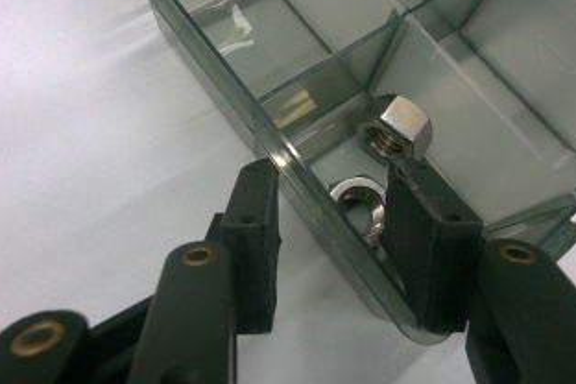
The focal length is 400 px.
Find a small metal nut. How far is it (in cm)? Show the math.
Location: (394, 124)
Edges: (358, 125), (430, 128)
Apparent size = sqrt((430 - 358)**2 + (128 - 125)**2) = 72 px
Real size ~ 2.2 cm
Depth = focal length * real size / apparent size = 400 * 2.2 / 72 = 12.2 cm
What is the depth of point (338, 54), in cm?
10.0
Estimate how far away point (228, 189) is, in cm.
12.8
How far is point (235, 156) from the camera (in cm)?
13.2
